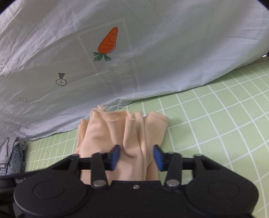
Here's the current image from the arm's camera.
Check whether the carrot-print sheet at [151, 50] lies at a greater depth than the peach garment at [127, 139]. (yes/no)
Yes
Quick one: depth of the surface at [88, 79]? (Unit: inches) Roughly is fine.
Close to 9 in.
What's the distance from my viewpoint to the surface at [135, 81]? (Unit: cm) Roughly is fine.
26 cm.
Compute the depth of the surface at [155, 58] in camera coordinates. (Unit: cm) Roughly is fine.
I'd estimate 21 cm.
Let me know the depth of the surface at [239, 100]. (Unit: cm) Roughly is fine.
The surface at [239, 100] sits about 18 cm away.
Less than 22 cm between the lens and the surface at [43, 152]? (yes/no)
No
